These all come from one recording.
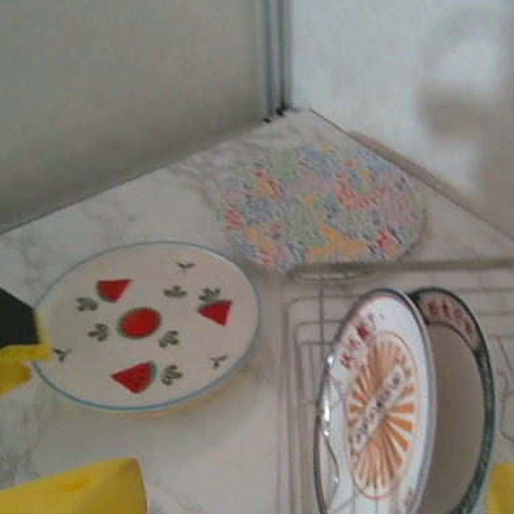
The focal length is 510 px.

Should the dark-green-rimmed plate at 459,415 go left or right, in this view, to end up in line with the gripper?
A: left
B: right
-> A
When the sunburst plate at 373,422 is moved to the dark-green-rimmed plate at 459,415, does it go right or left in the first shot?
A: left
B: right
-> B
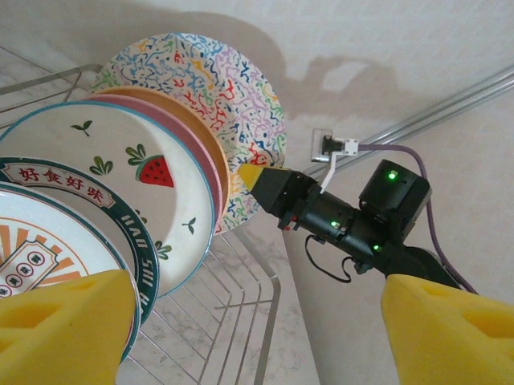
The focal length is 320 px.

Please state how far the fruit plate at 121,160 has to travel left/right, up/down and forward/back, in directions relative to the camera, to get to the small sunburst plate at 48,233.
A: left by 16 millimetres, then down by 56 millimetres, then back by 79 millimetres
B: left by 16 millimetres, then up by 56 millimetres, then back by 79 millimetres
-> A
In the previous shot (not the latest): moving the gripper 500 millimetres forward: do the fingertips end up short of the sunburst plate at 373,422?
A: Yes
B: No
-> B
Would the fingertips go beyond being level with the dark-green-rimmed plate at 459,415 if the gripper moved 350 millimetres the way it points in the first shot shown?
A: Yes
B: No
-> A
